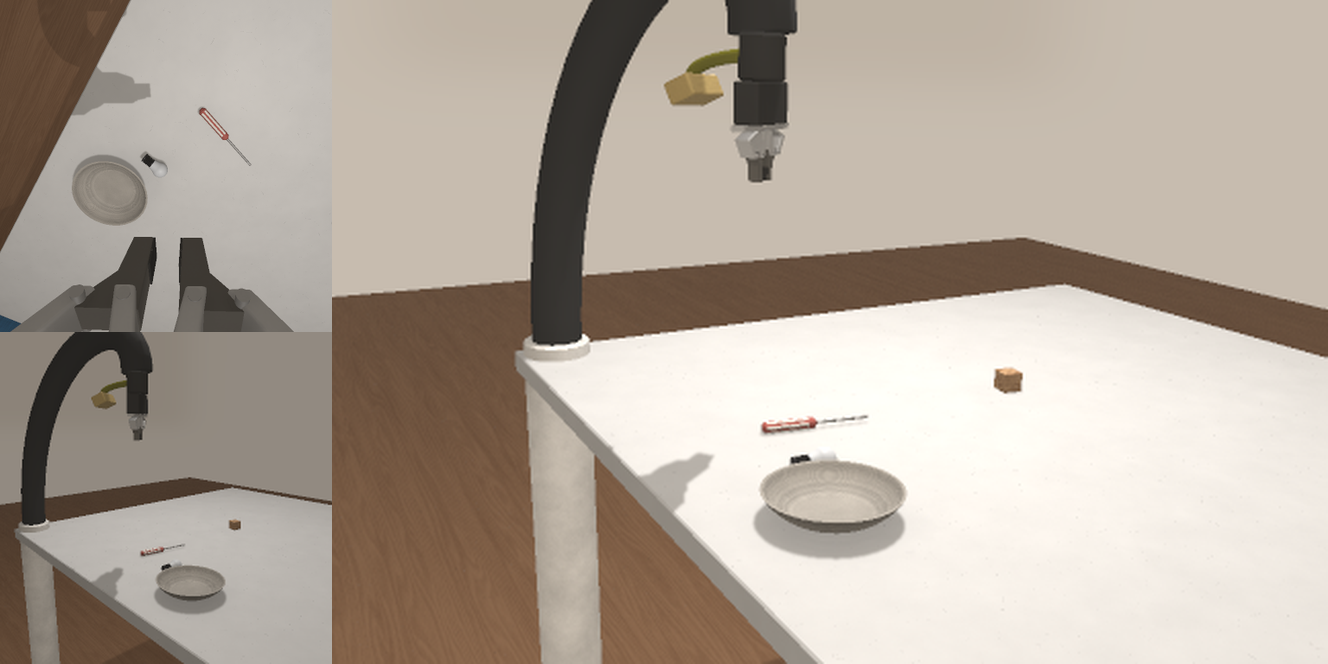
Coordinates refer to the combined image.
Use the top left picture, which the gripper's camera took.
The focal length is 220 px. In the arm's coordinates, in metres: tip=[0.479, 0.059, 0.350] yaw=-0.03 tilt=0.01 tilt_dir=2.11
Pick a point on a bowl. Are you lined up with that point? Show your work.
Bowl: at (109, 193)
Going straight down, the gripper lands at: (186, 112)
Error right in the image ≈ -0.148 m
Error up in the image ≈ -0.151 m
Image right, in the arm's axes = (cos(yaw), sin(yaw)) = (cos(-0.03), sin(-0.03)) = (1.000, -0.030)
Image up, in the arm's axes = (-sin(yaw), cos(yaw)) = (0.030, 1.000)
Move = error right × image right + error up × image up = -0.148 × (1.000, -0.030) + (-0.151) × (0.030, 1.000) = (-0.153, -0.147) m
Goal = tip + move = (0.479, 0.059) + (-0.153, -0.147) = (0.326, -0.088) m
Distance to move = √((-0.153)² + (-0.147)²) = 0.212 m
Lined up (within 0.02 m)? 0.212 ≥ 0.02, so no
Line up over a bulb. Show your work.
Bulb: at (156, 166)
Going straight down, the gripper lands at: (186, 112)
Error right in the image ≈ -0.051 m
Error up in the image ≈ -0.086 m
Image right, in the arm's axes = (cos(yaw), sin(yaw)) = (cos(-0.03), sin(-0.03)) = (1.000, -0.030)
Image up, in the arm's axes = (-sin(yaw), cos(yaw)) = (0.030, 1.000)
Move = error right × image right + error up × image up = -0.051 × (1.000, -0.030) + (-0.086) × (0.030, 1.000) = (-0.054, -0.084) m
Goal = tip + move = (0.479, 0.059) + (-0.054, -0.084) = (0.425, -0.025) m
Distance to move = √((-0.054)² + (-0.084)²) = 0.100 m
Lined up already (within 0.02 m)? 0.100 ≥ 0.02, so no
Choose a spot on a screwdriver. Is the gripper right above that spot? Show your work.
Screwdriver: at (218, 129)
Going straight down, the gripper lands at: (186, 112)
Error right in the image ≈ 0.051 m
Error up in the image ≈ -0.023 m
Image right, in the arm's axes = (cos(yaw), sin(yaw)) = (cos(-0.03), sin(-0.03)) = (1.000, -0.030)
Image up, in the arm's axes = (-sin(yaw), cos(yaw)) = (0.030, 1.000)
Move = error right × image right + error up × image up = 0.051 × (1.000, -0.030) + (-0.023) × (0.030, 1.000) = (0.050, -0.025) m
Goal = tip + move = (0.479, 0.059) + (0.050, -0.025) = (0.529, 0.034) m
Distance to move = √(0.050² + (-0.025)²) = 0.056 m
Lined up (within 0.02 m)? 0.056 ≥ 0.02, so no
